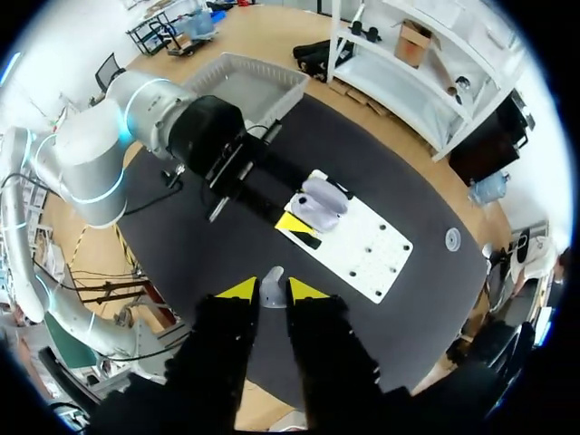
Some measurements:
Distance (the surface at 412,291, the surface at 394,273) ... 82 mm.
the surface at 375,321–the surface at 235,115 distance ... 462 mm.
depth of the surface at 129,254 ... 1233 mm.
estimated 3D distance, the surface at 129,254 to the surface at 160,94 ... 1633 mm.
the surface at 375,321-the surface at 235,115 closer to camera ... The surface at 235,115.
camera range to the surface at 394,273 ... 355 mm.
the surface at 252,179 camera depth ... 433 mm.
